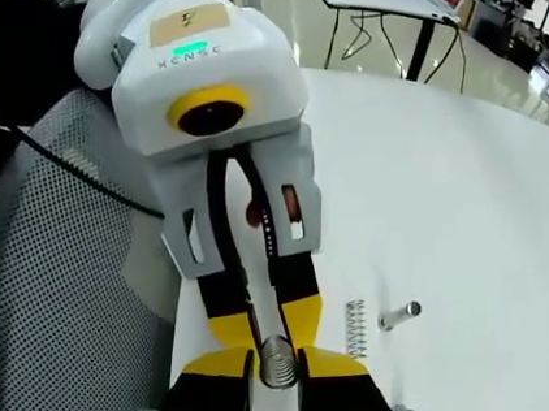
Input: Do you have the pin in sight?
Output: Yes.
Input: What's the straight distance from the point at (82, 117) over to the point at (474, 64) in millimetres? Roughly is fine. Reply in plain English.
Output: The distance of the point at (82, 117) from the point at (474, 64) is about 3477 mm.
Input: Can you see the loose spring?
Output: Yes.
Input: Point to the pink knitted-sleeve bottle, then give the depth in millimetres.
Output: I can't tell, because I don't see any pink knitted-sleeve bottle.
